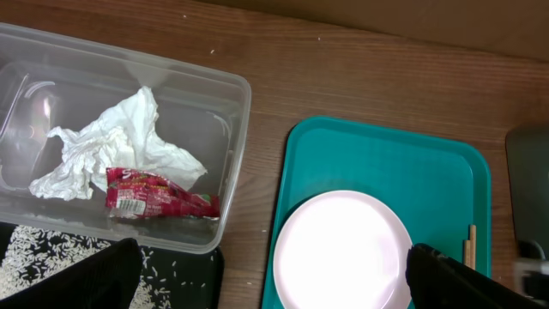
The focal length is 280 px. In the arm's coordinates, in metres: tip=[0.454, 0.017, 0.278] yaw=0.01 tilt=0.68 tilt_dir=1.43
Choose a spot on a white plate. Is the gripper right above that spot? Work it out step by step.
White plate: at (344, 243)
Where the gripper would land: (247, 225)
Error right in the image ≈ 0.130 m
Error up in the image ≈ -0.022 m
Image right, in the arm's axes = (cos(yaw), sin(yaw)) = (cos(0.01), sin(0.01)) = (1.000, 0.010)
Image up, in the arm's axes = (-sin(yaw), cos(yaw)) = (-0.010, 1.000)
Move = error right · image right + error up · image up = 0.130 · (1.000, 0.010) + (-0.022) · (-0.010, 1.000) = (0.130, -0.021) m
New position = tip + move = (0.454, 0.017) + (0.130, -0.021) = (0.584, -0.004) m
Length of the move = √(0.130² + (-0.021)²) = 0.132 m
Lined up (within 0.02 m)? 0.132 ≥ 0.02, so no
